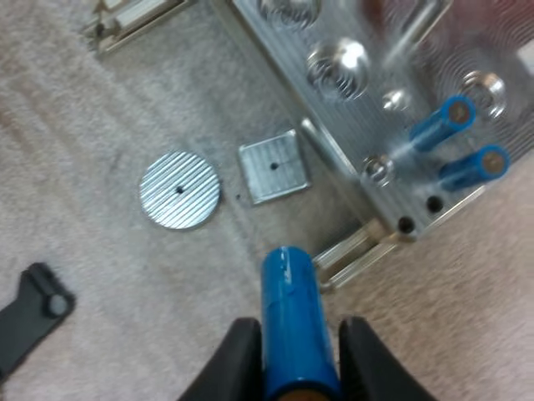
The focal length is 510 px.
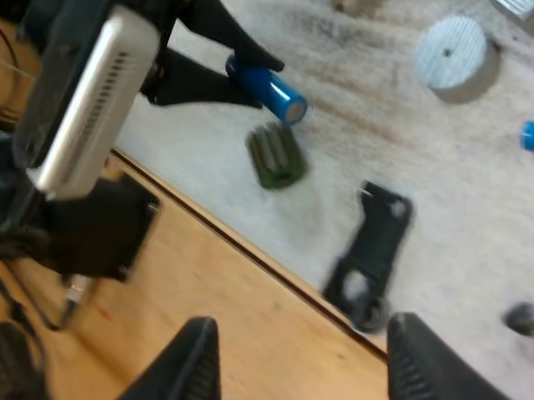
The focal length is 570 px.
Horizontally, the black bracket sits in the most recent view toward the right.
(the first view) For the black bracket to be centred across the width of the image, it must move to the right.
